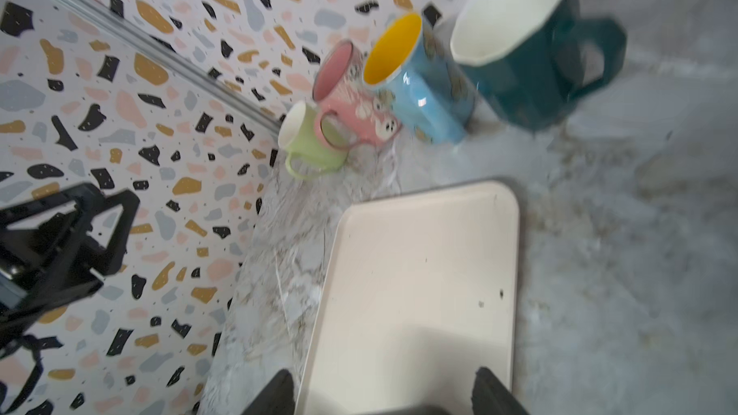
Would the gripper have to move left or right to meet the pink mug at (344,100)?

Left.

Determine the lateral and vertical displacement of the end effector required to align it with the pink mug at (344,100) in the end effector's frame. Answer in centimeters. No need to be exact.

5 cm left and 7 cm up.

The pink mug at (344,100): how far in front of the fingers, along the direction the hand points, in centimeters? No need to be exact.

Approx. 33 cm.

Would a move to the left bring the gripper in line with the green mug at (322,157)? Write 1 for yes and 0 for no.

1

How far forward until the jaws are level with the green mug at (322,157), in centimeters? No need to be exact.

Approx. 41 cm.

